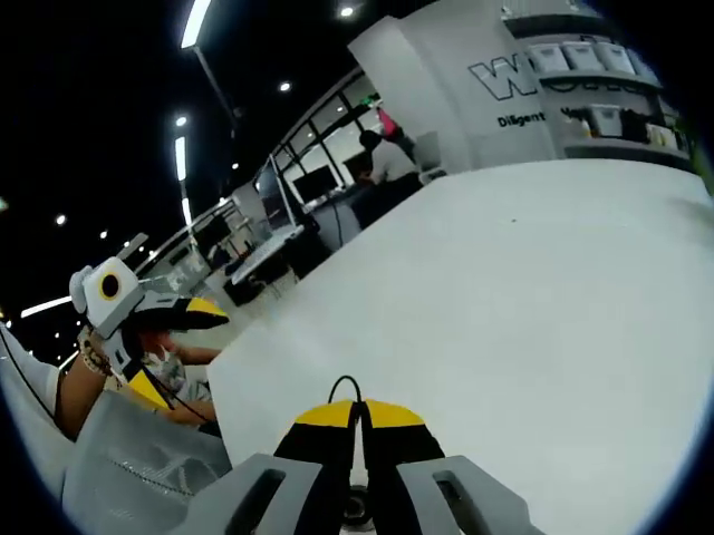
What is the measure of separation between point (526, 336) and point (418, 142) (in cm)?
230.0

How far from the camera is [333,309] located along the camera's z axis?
1.363ft

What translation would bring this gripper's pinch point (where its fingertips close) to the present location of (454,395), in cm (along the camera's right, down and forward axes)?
(8.0, 3.7, 5.4)

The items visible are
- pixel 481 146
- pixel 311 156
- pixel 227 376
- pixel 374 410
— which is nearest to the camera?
pixel 374 410

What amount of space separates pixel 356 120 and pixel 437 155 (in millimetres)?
1743

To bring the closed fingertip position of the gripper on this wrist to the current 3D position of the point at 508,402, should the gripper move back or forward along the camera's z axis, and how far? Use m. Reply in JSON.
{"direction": "forward", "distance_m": 0.020}

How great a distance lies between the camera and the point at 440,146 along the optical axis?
1826 mm

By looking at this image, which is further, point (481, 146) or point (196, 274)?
point (196, 274)

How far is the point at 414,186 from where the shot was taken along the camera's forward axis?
6.435 ft

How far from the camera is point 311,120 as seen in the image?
3.176 m

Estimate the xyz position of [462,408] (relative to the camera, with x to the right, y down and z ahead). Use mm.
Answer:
(86, 106, 165)

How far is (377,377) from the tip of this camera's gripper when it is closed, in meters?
0.123

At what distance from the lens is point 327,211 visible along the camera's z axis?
6.595ft

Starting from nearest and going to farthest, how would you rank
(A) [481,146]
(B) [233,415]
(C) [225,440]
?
1. (C) [225,440]
2. (B) [233,415]
3. (A) [481,146]

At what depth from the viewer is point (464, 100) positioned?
1.532 metres

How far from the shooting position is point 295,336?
396mm

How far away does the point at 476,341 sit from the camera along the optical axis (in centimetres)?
21.6

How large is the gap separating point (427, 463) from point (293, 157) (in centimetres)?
459.5

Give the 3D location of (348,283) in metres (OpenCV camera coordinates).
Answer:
(-0.023, 0.000, 0.471)

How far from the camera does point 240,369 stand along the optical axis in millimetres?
382

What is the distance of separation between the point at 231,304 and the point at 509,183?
3.696m

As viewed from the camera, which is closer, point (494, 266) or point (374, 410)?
point (374, 410)

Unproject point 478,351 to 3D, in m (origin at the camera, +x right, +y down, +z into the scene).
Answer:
(0.116, 0.067, 0.205)

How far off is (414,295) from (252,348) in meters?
0.331

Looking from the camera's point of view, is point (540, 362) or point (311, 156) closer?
point (540, 362)

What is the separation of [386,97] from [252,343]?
254.2 cm

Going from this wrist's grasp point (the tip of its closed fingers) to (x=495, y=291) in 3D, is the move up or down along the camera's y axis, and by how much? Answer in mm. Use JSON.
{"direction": "up", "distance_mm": 52}
